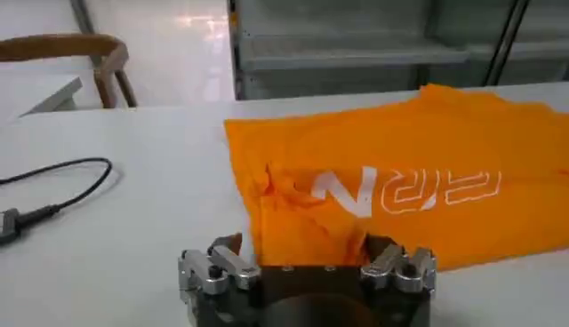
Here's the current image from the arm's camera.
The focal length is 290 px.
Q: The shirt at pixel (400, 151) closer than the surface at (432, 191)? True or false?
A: False.
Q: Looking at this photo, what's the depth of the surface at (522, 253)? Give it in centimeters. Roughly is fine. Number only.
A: 24
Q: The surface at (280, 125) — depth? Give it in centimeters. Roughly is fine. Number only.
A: 43
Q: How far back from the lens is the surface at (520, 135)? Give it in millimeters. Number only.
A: 414
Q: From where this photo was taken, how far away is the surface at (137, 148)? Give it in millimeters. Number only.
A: 382
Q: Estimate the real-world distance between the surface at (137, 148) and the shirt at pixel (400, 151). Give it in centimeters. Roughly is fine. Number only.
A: 34
